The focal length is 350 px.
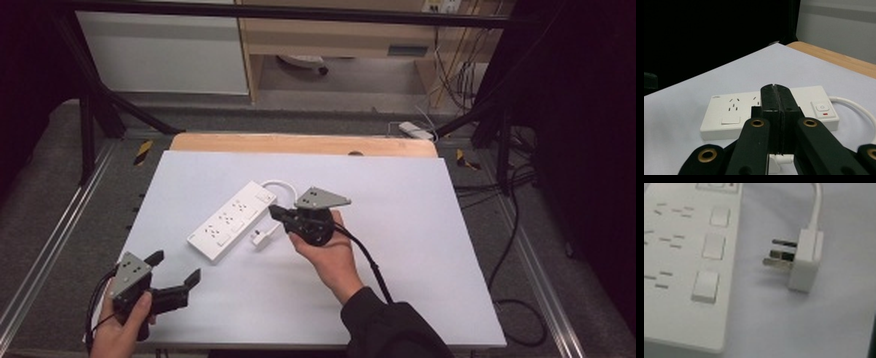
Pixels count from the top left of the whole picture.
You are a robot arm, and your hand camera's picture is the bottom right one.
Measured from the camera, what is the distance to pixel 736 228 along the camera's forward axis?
0.276 metres

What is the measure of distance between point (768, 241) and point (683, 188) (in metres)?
0.090

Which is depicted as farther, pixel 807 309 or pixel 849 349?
pixel 807 309

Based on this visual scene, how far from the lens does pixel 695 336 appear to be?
7.15 inches

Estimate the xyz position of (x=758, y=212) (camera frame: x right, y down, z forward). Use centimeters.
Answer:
(-0.3, -5.6, 35.3)

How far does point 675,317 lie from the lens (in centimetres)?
18.9

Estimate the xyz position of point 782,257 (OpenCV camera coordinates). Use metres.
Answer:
(0.015, -0.009, 0.268)

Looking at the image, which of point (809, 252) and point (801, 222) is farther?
point (801, 222)

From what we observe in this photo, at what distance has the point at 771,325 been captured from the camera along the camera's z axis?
0.234 metres

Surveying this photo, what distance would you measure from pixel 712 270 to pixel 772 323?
0.174 feet

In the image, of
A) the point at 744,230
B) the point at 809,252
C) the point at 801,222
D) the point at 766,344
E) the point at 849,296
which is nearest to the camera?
the point at 766,344

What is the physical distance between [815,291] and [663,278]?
0.116 metres

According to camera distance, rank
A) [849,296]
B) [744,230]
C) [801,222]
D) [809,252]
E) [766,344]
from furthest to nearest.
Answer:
[801,222]
[744,230]
[849,296]
[809,252]
[766,344]

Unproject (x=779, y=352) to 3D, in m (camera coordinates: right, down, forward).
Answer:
(0.011, 0.050, 0.217)

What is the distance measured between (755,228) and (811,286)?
9.4cm

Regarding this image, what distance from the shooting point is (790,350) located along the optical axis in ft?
0.720

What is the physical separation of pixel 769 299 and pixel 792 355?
0.050m

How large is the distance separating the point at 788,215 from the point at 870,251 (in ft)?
0.263

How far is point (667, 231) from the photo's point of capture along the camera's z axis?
0.254 metres

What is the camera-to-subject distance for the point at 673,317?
18.9cm

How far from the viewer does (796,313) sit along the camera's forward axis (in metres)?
0.247

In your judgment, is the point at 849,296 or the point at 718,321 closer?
the point at 718,321

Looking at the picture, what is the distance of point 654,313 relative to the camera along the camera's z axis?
18.7 cm
